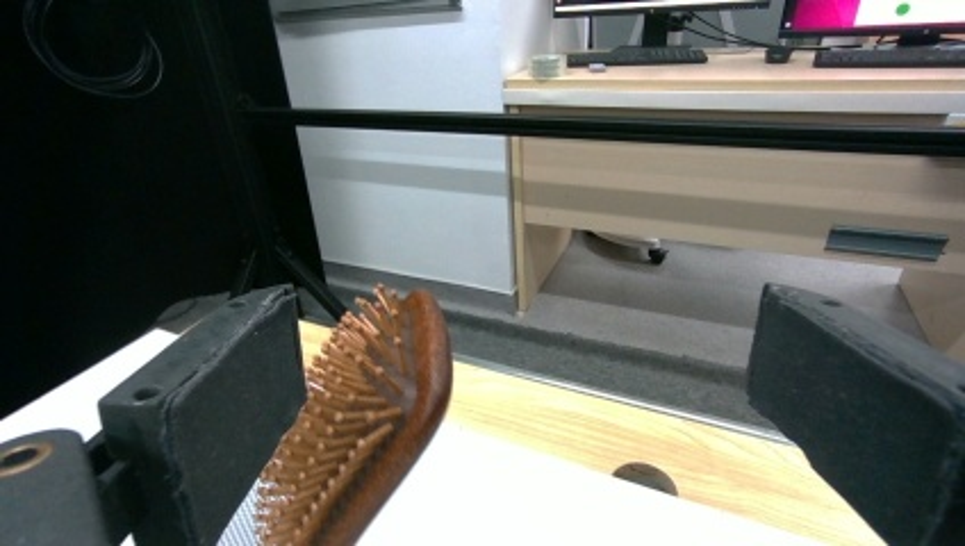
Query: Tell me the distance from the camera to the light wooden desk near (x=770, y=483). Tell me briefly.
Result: Estimated at 37.1 cm.
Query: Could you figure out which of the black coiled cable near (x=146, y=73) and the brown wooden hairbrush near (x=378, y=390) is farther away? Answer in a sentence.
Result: The black coiled cable is the more distant one.
